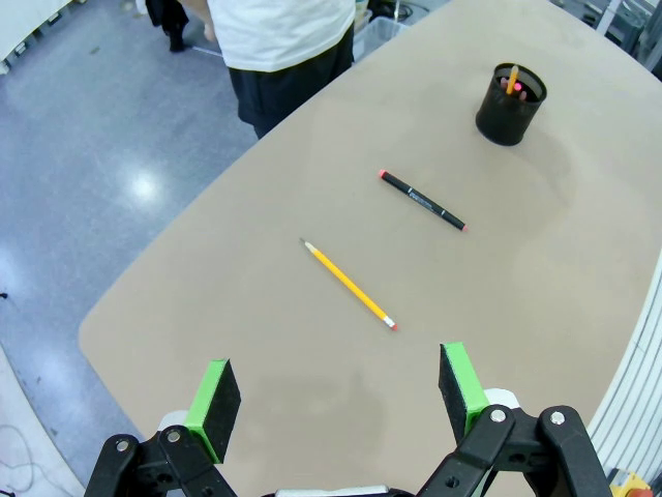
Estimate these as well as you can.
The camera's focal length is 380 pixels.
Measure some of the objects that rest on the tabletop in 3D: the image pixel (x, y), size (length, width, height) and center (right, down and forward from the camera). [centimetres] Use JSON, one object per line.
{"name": "black pen holder", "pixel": [503, 118], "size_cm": [10.0, 8.0, 9.9], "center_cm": [26.4, -21.2, 48.5]}

